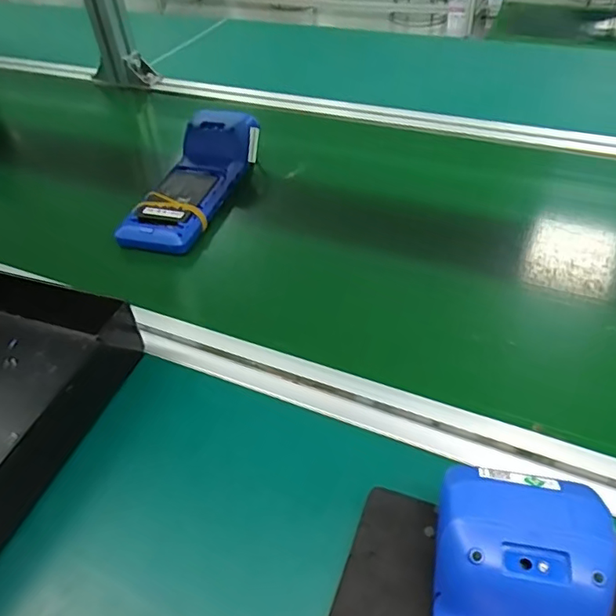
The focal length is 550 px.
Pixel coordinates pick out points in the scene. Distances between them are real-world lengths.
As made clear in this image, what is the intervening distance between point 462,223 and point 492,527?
602mm

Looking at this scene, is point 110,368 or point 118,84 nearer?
point 110,368

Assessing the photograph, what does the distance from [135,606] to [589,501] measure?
25.0cm

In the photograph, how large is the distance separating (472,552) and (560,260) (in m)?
0.668

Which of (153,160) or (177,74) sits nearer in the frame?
(177,74)

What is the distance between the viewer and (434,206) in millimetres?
787

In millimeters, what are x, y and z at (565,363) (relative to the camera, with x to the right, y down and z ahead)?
(408, 88, 871)

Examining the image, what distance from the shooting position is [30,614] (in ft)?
1.027

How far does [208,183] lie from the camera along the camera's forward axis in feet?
1.995

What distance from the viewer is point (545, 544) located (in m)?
0.257

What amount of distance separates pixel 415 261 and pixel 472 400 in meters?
0.252

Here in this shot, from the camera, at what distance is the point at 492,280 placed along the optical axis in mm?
833

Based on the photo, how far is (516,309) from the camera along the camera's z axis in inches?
33.27

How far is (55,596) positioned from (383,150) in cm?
60.8

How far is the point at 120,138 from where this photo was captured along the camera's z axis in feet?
3.151

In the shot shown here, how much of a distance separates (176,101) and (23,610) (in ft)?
2.822

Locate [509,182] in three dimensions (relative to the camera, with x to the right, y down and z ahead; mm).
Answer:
(284, -177, 777)

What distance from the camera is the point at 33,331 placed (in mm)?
458

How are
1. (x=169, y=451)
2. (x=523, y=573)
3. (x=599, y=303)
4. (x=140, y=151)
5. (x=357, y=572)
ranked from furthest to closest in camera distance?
(x=140, y=151)
(x=599, y=303)
(x=169, y=451)
(x=357, y=572)
(x=523, y=573)

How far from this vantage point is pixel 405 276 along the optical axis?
32.30 inches

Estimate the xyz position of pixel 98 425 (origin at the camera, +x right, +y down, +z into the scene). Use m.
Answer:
(-0.152, 0.085, 0.398)

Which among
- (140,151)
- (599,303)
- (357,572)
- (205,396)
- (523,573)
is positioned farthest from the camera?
(140,151)

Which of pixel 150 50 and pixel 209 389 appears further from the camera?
pixel 150 50
